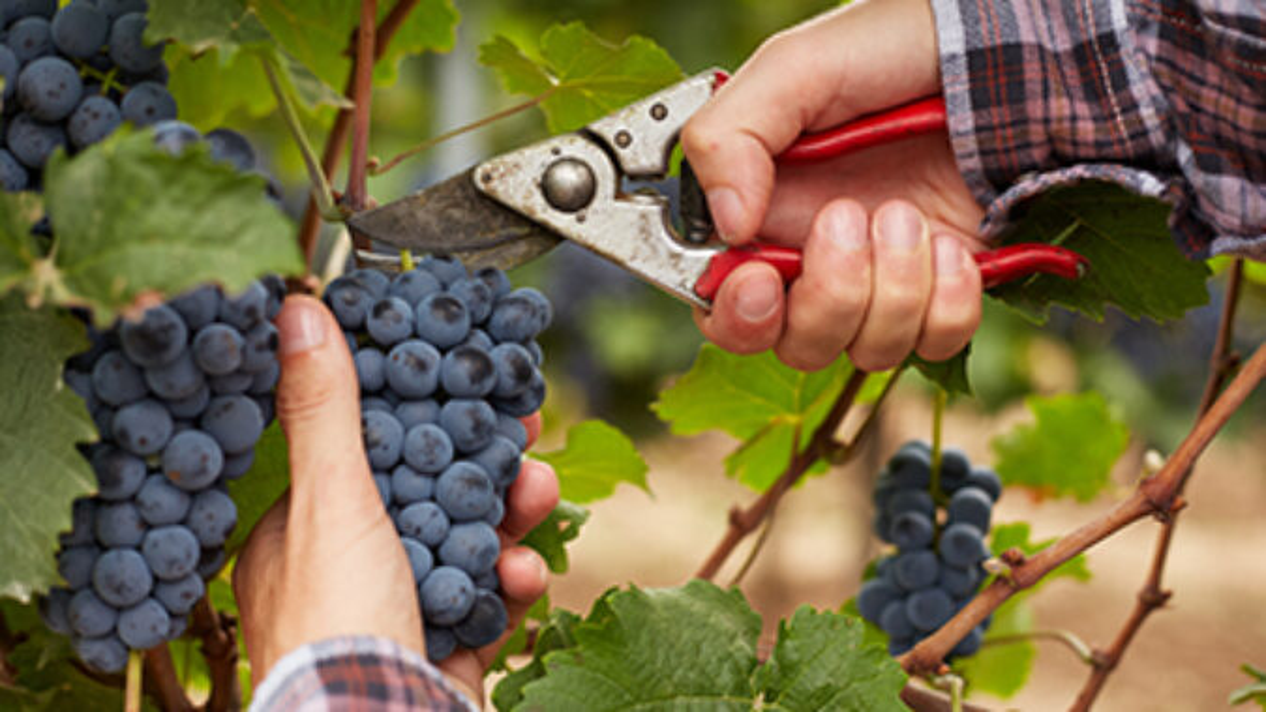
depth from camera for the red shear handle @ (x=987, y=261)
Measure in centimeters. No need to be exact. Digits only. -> 55
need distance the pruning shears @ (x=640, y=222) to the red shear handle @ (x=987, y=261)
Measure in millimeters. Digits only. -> 103
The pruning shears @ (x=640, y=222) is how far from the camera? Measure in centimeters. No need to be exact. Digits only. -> 54
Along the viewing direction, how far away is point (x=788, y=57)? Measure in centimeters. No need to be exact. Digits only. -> 54
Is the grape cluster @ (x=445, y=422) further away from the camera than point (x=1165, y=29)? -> No.
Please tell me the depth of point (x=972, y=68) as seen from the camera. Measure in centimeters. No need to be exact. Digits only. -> 54
